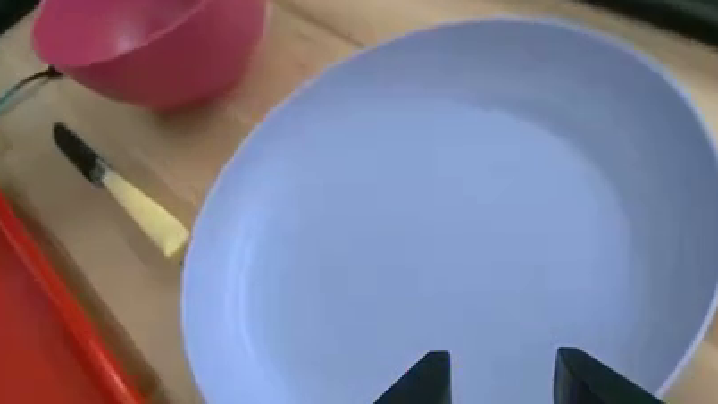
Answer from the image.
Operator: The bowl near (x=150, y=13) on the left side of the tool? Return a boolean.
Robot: true
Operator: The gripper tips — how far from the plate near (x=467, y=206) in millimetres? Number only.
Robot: 198
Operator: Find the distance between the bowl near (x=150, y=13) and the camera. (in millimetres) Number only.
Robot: 420
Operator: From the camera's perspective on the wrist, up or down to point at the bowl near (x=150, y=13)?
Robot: up
